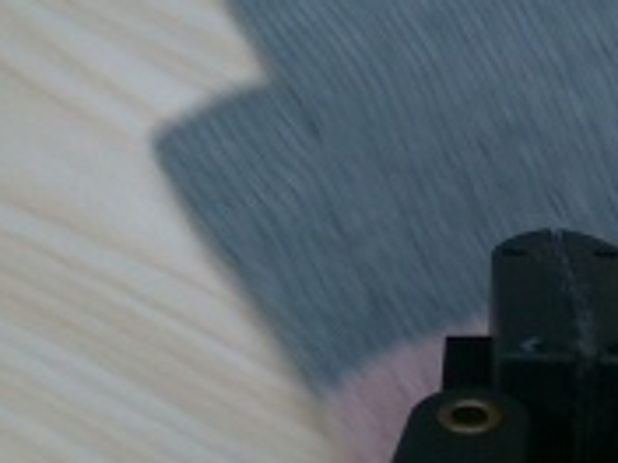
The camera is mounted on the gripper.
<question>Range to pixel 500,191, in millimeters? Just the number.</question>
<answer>144</answer>
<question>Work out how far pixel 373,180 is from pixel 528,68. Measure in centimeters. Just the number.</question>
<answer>4.1</answer>
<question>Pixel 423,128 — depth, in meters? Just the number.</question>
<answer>0.150</answer>
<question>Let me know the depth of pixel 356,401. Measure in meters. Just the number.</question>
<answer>0.131</answer>
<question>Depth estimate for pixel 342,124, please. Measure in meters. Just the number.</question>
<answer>0.153</answer>
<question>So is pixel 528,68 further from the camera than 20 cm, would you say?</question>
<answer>nope</answer>
